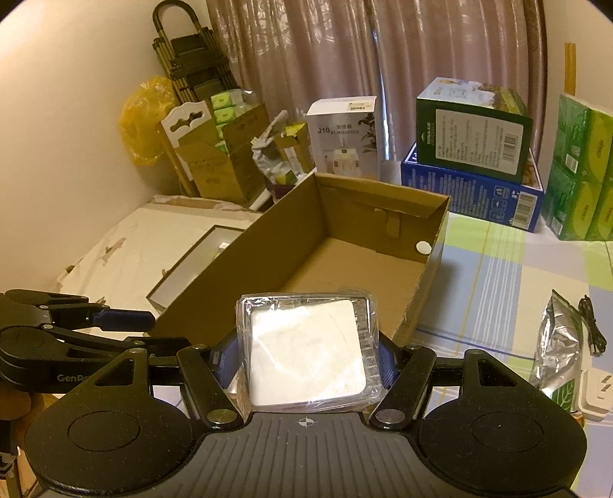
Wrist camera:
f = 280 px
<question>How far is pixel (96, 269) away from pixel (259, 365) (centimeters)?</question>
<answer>Roughly 142.1 centimeters.</answer>
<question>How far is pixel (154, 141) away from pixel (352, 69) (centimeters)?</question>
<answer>Roughly 111.4 centimeters.</answer>
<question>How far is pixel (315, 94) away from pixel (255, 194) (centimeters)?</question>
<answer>Roughly 75.0 centimeters.</answer>
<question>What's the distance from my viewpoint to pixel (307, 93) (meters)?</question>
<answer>Close to 1.485 meters.</answer>
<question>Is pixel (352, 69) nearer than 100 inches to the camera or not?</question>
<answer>Yes</answer>
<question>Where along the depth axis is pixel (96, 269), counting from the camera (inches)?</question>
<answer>Depth: 44.5 inches.</answer>
